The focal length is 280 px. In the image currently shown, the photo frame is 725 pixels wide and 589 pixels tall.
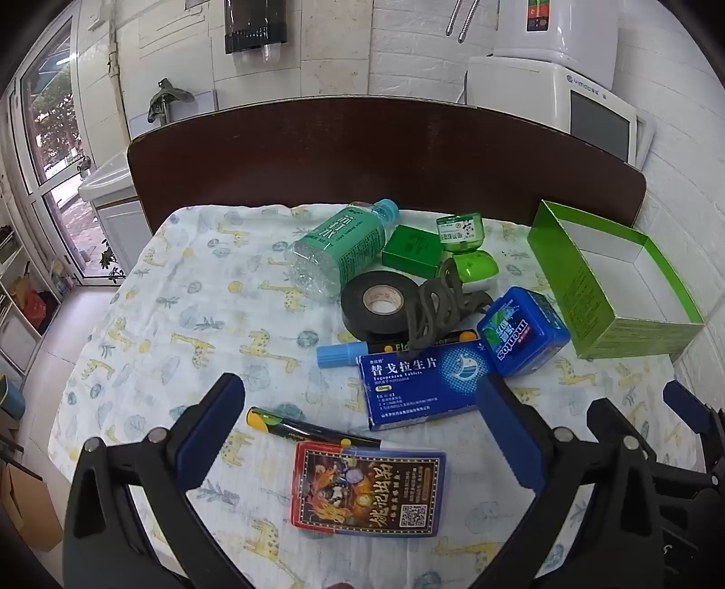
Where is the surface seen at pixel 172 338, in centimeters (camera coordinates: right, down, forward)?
(-19.0, 4.2, 22.7)

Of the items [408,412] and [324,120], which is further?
[324,120]

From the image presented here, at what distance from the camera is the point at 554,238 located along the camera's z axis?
0.28 metres

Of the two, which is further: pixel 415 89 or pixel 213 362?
pixel 415 89

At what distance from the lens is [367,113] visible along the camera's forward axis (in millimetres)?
259

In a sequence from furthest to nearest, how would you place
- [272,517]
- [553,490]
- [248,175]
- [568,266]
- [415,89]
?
[415,89] → [248,175] → [568,266] → [272,517] → [553,490]

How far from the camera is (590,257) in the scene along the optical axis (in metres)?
0.33

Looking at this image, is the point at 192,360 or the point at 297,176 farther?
the point at 297,176

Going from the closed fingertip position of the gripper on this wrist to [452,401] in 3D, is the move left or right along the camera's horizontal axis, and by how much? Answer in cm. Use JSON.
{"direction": "right", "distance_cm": 6.2}

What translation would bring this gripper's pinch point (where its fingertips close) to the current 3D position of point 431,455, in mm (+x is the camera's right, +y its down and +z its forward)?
(39, 57, 8)

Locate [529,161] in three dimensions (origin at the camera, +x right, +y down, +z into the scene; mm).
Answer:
(212, -173, 277)

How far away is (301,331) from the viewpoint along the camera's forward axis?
0.788ft

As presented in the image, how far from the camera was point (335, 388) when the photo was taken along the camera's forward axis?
0.663 ft

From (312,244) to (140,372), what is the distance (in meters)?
0.21

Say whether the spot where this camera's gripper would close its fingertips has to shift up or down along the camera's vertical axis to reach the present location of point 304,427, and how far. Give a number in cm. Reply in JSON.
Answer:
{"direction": "down", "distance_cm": 5.3}

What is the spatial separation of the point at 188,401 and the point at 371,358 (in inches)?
6.20

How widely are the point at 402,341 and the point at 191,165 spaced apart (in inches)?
13.78

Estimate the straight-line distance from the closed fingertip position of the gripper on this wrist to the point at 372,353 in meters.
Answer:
0.08

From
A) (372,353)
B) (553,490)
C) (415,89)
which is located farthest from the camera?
(415,89)

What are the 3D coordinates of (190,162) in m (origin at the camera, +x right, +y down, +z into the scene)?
(-0.235, -0.183, 0.291)

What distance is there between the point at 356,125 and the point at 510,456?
1.049 ft

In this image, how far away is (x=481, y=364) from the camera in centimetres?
19.8

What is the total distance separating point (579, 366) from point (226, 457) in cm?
32.3

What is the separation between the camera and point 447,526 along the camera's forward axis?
12.8 centimetres

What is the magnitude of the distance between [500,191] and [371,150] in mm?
175

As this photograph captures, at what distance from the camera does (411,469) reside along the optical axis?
13.5 centimetres

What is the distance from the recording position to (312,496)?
0.13 m
